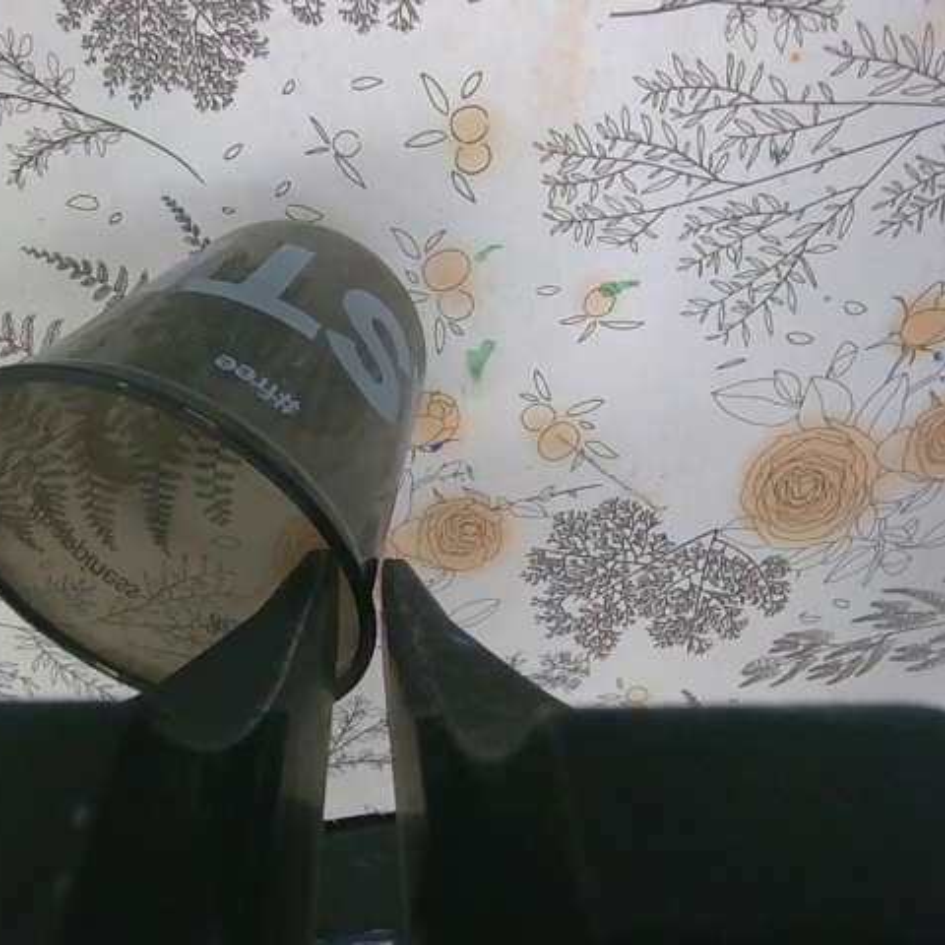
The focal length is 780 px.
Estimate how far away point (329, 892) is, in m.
0.326
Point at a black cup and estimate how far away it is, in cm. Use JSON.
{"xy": [136, 477], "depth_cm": 15.5}
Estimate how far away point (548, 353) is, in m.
0.219
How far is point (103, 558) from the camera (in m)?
0.155
